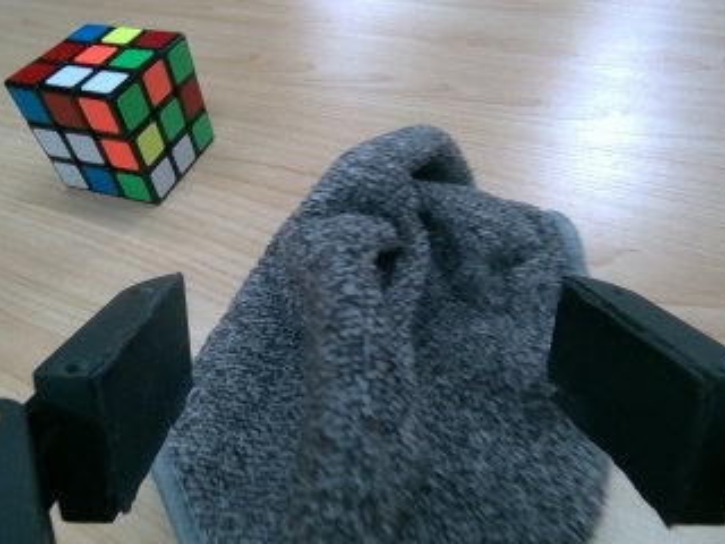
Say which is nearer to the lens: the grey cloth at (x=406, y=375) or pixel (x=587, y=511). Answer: The grey cloth at (x=406, y=375) is closer.
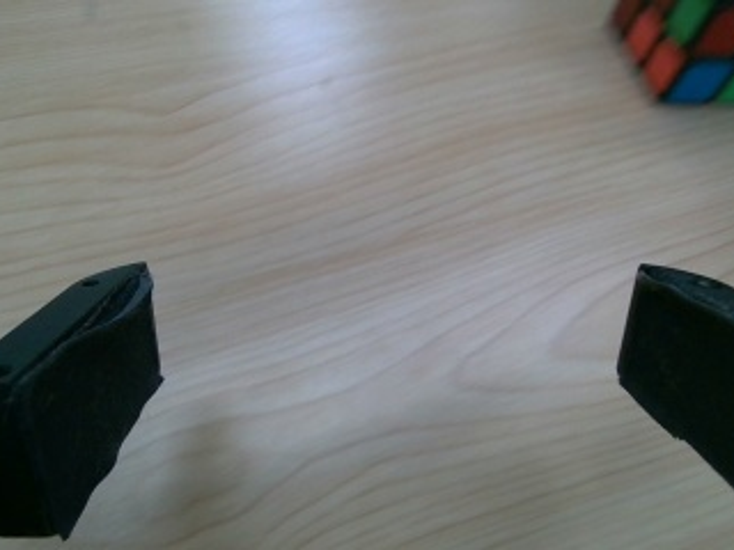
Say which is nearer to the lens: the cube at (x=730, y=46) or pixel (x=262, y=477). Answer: Pixel (x=262, y=477) is closer.
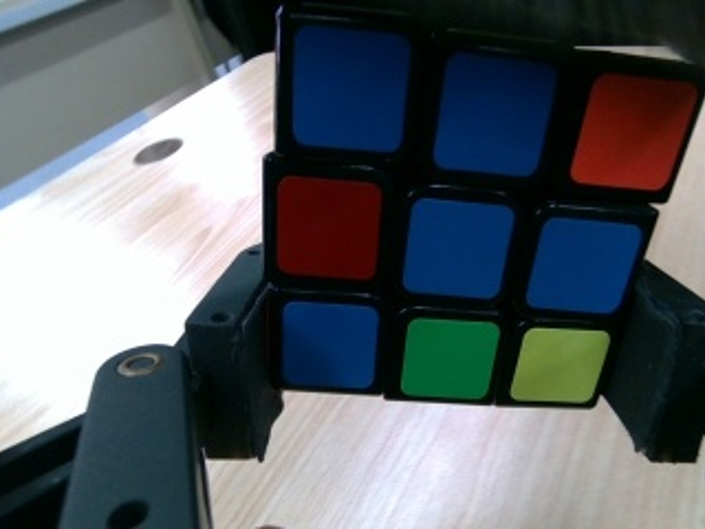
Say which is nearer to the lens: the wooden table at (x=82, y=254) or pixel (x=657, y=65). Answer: Pixel (x=657, y=65) is closer.
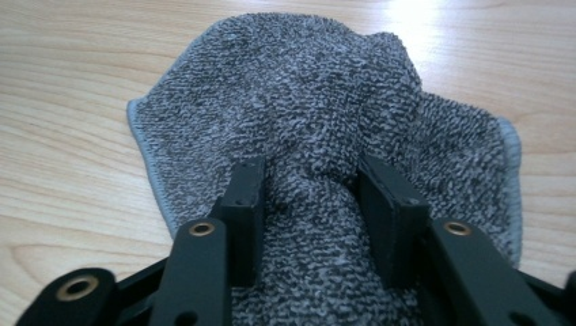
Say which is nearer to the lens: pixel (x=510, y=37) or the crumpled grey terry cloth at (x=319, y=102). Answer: The crumpled grey terry cloth at (x=319, y=102) is closer.
